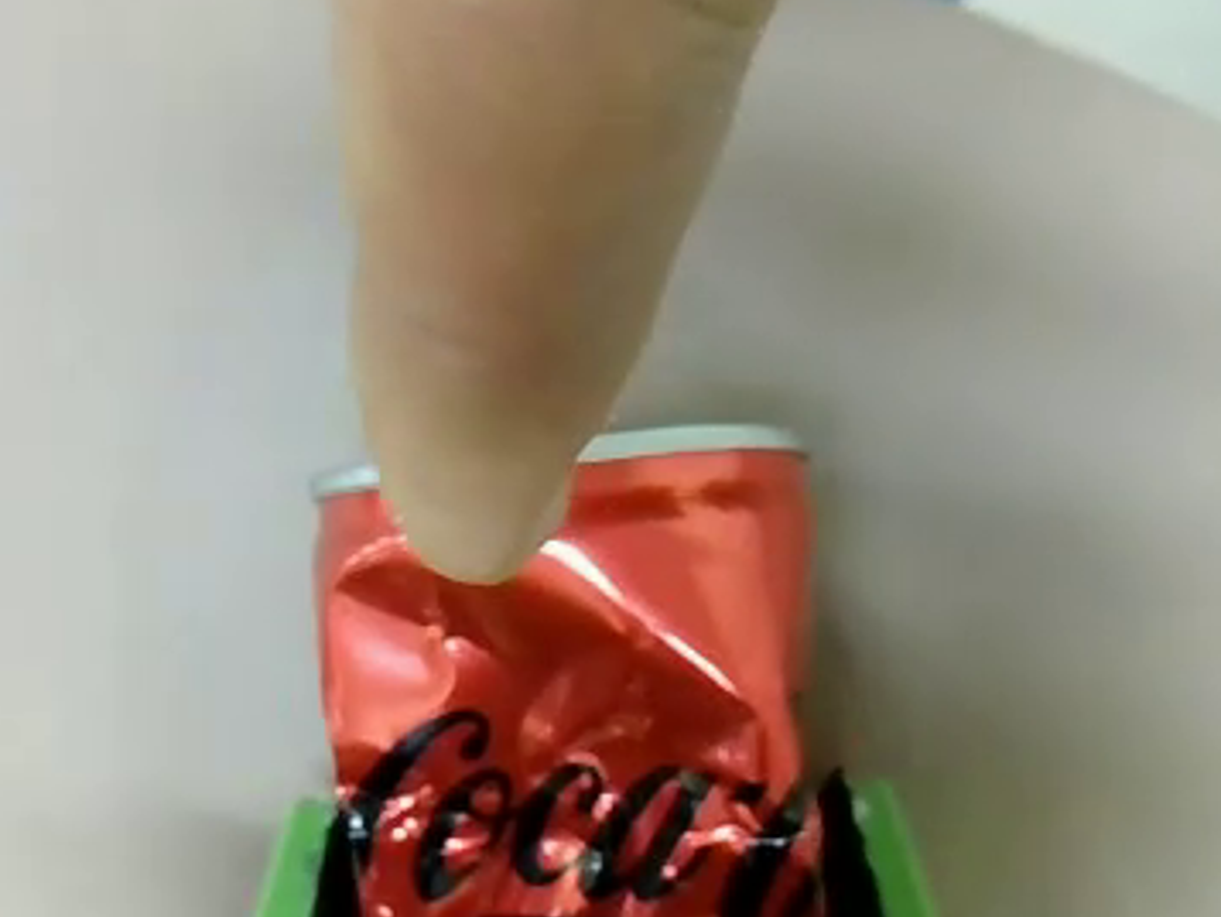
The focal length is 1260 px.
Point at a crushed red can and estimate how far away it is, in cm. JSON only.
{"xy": [569, 740], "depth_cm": 11.2}
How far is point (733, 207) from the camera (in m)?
0.148
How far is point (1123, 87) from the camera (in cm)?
13.8
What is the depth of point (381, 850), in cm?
11.5
